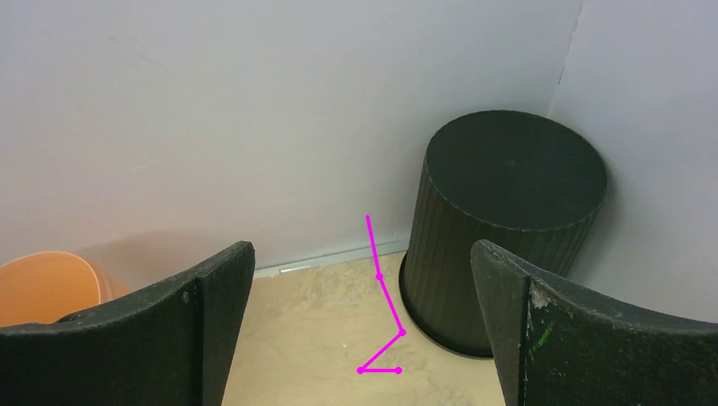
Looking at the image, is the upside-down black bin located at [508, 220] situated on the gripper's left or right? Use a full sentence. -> The upside-down black bin located at [508, 220] is positioned to the gripper's right.
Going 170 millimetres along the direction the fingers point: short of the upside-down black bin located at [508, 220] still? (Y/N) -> N
